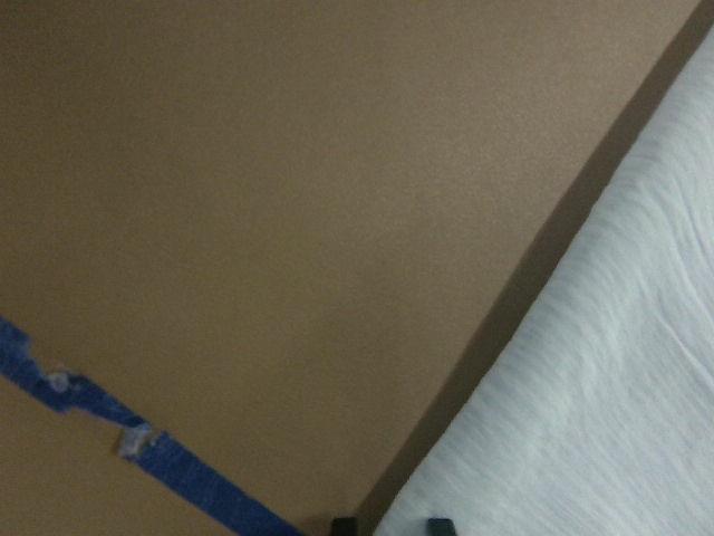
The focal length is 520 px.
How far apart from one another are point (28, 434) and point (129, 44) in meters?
0.096

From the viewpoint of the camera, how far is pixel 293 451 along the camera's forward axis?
0.152 meters

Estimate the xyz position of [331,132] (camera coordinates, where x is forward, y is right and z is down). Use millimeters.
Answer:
(146, -7, -39)

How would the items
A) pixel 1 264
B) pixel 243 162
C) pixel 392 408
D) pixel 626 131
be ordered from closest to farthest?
pixel 1 264, pixel 243 162, pixel 392 408, pixel 626 131

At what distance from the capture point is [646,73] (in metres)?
0.194

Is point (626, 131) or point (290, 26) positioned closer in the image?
point (290, 26)

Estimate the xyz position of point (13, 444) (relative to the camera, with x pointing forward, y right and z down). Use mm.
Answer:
(122, -81, 41)

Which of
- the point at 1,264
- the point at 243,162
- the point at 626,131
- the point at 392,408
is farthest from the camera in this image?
the point at 626,131

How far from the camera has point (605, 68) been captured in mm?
185

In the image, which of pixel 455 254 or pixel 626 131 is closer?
pixel 455 254

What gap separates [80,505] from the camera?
129 mm

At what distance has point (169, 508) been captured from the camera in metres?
0.139

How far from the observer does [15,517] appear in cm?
12.4

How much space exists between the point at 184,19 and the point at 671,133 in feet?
0.580

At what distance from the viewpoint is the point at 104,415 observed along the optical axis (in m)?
0.130

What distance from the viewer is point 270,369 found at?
146 millimetres

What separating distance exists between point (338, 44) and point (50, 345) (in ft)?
0.353

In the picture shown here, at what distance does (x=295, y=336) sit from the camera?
0.149 metres

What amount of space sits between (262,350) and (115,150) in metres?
0.063

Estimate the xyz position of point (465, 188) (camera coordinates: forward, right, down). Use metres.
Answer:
(0.167, 0.035, -0.027)

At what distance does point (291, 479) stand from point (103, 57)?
0.401 ft

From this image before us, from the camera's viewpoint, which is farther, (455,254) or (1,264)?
(455,254)
